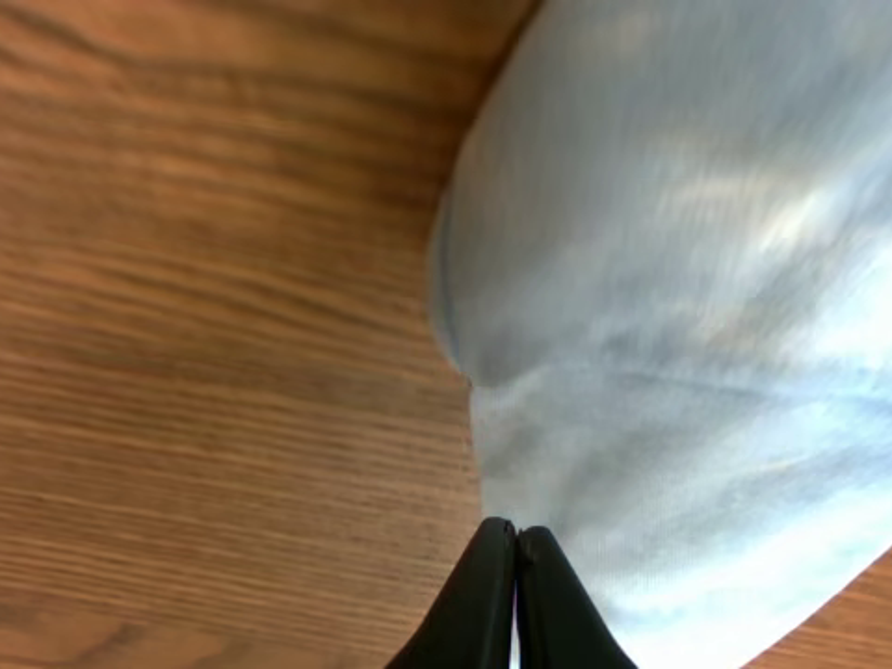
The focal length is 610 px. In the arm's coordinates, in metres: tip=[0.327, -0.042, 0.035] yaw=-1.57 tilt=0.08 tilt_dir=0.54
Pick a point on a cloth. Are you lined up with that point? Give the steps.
Cloth: at (772, 244)
Going straight down, the gripper lands at: (525, 417)
Offset right in the image ≈ 0.046 m
Offset up in the image ≈ 0.041 m
Image right, in the arm's axes = (cos(yaw), sin(yaw)) = (cos(-1.57), sin(-1.57)) = (0.001, -1.000)
Image up, in the arm's axes = (-sin(yaw), cos(yaw)) = (1.000, 0.001)
Move = offset right × image right + offset up × image up = 0.046 × (0.001, -1.000) + 0.041 × (1.000, 0.001) = (0.041, -0.046) m
Goal = tip + move = (0.327, -0.042) + (0.041, -0.046) = (0.368, -0.088) m
Distance to move = √(0.041² + (-0.046)²) = 0.062 m
Lined up (within 0.02 m)? 0.062 ≥ 0.02, so no
